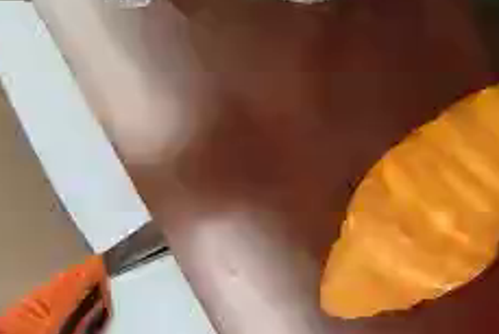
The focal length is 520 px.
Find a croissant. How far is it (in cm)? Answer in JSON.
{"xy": [428, 223], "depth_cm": 22.0}
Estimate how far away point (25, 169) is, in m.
0.580
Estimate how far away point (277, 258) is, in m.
0.307
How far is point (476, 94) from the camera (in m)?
0.228
